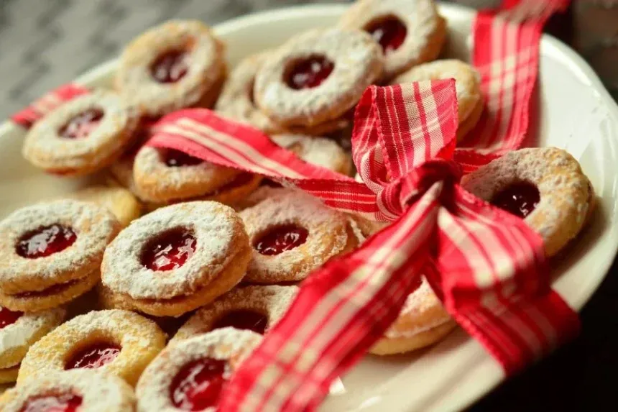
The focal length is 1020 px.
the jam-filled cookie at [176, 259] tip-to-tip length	4.6 centimeters
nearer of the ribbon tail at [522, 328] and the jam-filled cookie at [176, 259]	The ribbon tail
